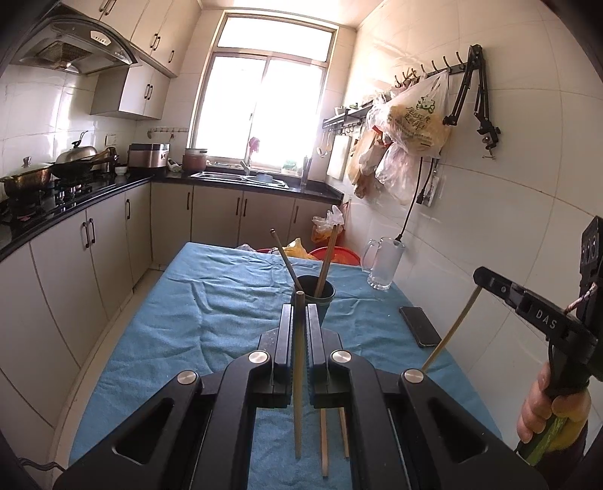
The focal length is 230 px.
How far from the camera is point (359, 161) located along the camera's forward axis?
3.669ft

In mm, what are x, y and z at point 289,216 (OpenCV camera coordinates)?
(-74, -250, 1663)

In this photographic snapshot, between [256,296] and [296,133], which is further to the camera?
[296,133]

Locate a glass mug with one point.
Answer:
[382,264]

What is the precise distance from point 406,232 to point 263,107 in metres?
1.783

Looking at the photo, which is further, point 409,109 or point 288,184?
point 288,184

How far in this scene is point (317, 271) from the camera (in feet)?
2.369

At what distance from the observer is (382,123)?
0.718 m

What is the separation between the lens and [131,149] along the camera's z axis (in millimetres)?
1245

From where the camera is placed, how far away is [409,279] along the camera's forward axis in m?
0.832

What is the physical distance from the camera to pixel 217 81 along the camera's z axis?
1.685 meters

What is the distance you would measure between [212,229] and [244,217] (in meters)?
0.258

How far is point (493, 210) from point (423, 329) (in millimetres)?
388

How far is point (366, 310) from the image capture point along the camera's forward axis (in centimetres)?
57.3

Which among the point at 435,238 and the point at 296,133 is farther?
the point at 296,133

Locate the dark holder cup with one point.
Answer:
(316, 296)

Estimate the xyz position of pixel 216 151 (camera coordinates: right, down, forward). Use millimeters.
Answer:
(-798, -960, 1984)

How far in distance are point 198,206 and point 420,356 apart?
1590mm

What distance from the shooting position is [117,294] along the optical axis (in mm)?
1097
